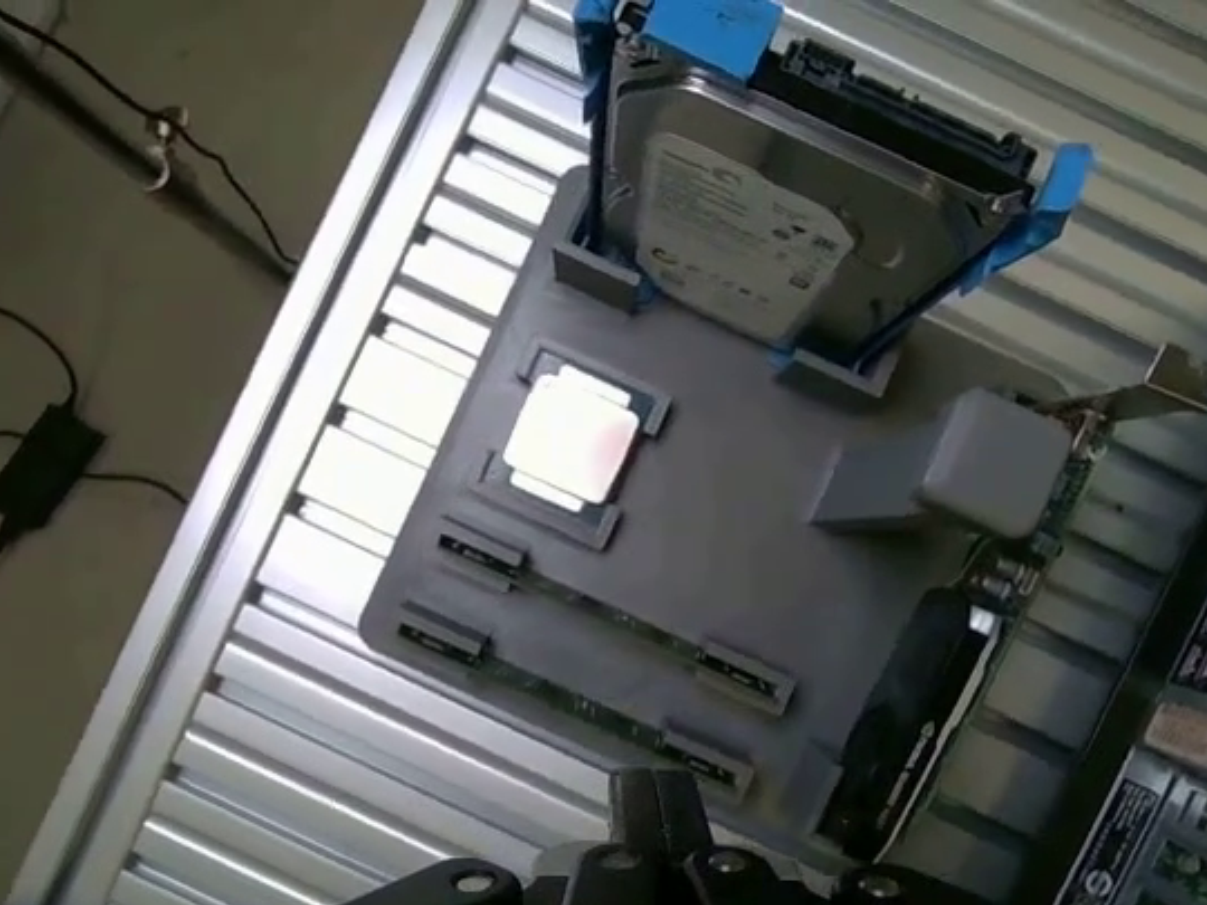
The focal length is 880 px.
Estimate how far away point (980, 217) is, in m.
0.202
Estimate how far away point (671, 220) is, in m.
0.268
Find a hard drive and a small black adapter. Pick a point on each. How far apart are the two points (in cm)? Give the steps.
Hard drive: at (799, 202), depth: about 22.4 cm
Small black adapter: at (54, 456), depth: about 118.5 cm
Difference across the image: about 77.2 cm
Depth difference = 118.5 - 22.4 = 96.1 cm
Distance = sqrt(difference across the image^2 + depth difference^2) = sqrt(77.2^2 + 96.1^2) = 123.3 cm
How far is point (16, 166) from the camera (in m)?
1.207
